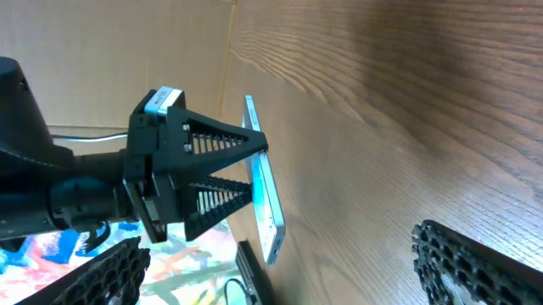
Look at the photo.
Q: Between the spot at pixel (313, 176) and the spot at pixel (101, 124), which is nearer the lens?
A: The spot at pixel (313, 176)
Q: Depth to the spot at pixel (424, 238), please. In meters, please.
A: 0.084 m
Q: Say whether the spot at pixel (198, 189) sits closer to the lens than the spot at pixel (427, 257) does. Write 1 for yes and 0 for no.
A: 0
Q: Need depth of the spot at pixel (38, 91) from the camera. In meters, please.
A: 0.663 m
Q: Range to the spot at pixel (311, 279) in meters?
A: 0.413 m
